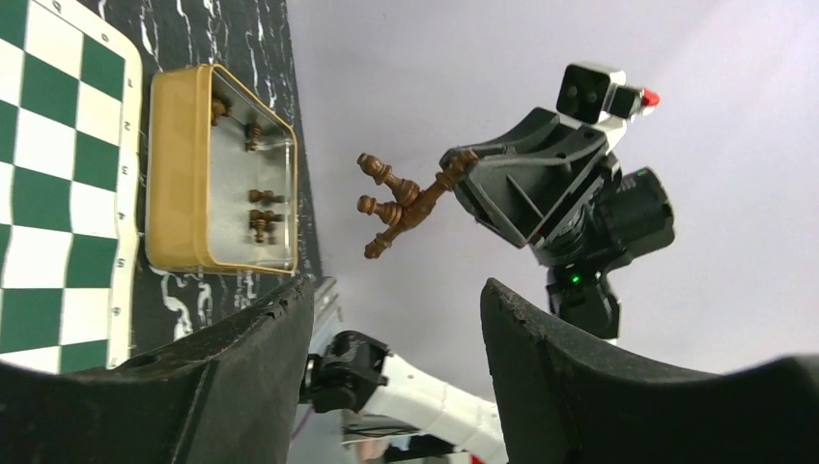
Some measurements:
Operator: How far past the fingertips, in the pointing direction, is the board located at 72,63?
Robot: 19.5 cm
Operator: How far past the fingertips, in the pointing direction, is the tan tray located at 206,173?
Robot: 17.8 cm
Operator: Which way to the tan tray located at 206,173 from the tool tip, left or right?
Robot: left
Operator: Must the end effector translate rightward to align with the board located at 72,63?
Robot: no
